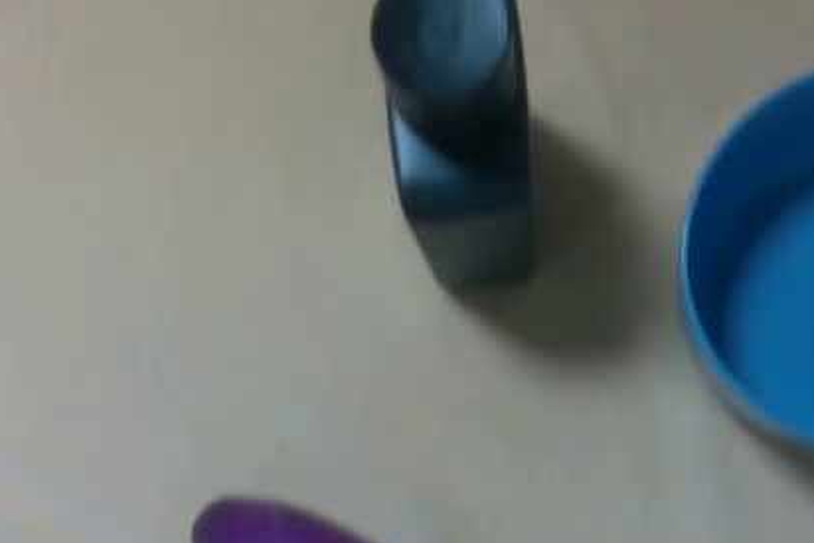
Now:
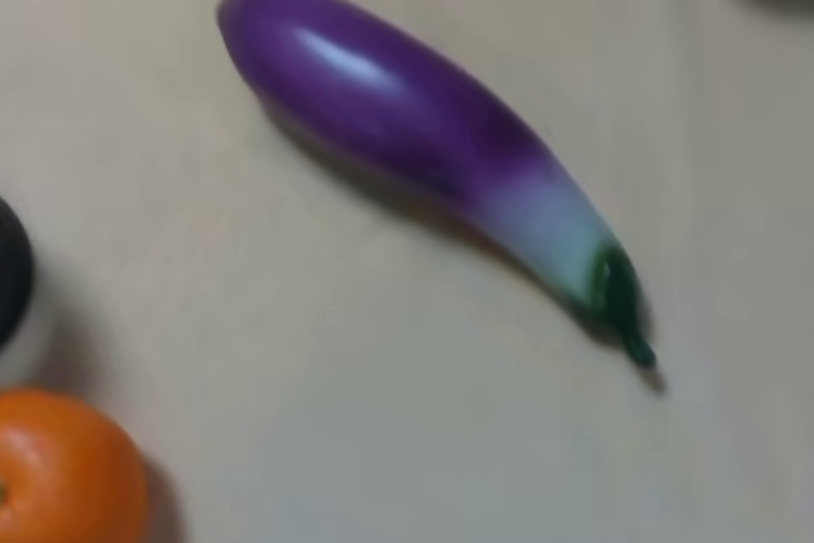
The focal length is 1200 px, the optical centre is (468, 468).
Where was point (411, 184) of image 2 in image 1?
out of view
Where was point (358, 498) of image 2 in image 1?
out of view
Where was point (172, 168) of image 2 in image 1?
out of view
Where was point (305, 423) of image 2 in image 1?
out of view
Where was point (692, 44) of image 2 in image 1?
[760, 524]
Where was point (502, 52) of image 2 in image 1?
[531, 525]
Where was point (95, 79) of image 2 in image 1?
out of view
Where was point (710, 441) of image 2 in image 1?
out of view
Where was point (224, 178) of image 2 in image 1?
out of view
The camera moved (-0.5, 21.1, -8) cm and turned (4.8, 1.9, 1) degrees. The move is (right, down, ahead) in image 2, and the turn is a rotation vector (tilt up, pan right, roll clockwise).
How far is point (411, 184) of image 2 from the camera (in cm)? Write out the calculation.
Same point in image 1: out of view, so can't triangulate
Depth by eye ~ 42.5 cm
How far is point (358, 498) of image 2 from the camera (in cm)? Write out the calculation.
Same point in image 1: out of view, so can't triangulate
Depth by eye ~ 44.3 cm
